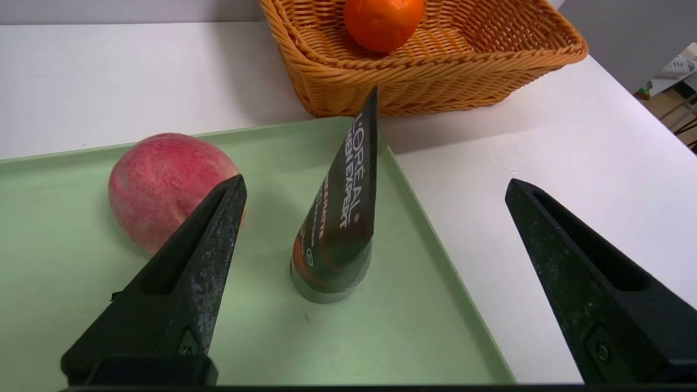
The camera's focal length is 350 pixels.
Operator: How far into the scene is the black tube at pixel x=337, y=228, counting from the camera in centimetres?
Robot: It's about 14.4 centimeters away.
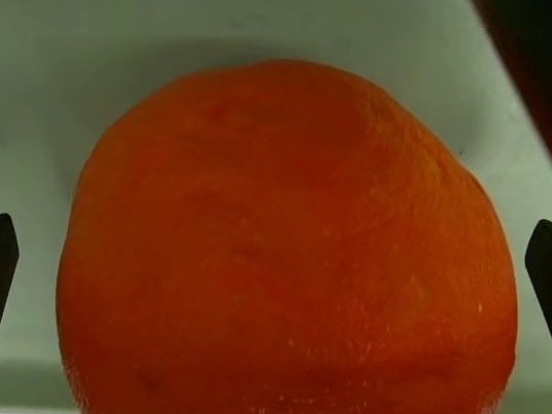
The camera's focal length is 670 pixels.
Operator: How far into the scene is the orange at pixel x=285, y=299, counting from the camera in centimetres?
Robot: It's about 8.6 centimeters away.
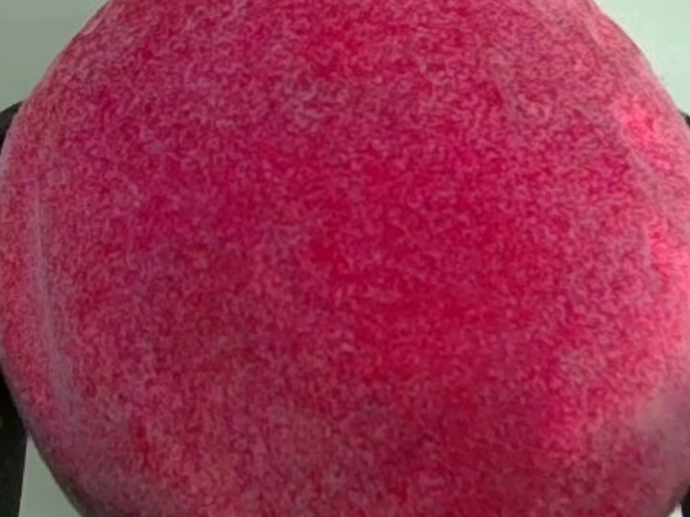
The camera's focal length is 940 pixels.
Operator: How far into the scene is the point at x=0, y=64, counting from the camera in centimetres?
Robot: It's about 15.6 centimeters away.
